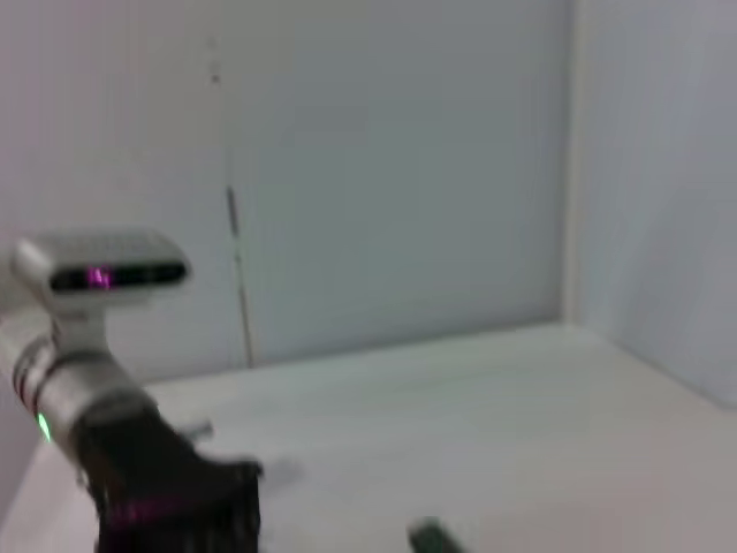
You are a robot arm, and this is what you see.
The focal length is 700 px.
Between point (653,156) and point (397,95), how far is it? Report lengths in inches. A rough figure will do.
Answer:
I'd say 10 inches.
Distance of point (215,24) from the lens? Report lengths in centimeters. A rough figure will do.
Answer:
It's about 64 centimeters away.
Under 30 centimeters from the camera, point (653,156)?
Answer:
no
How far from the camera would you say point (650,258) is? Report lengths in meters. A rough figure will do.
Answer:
It's 0.69 meters away.
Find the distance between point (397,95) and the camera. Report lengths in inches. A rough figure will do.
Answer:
About 28 inches.
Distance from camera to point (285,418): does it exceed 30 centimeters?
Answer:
yes
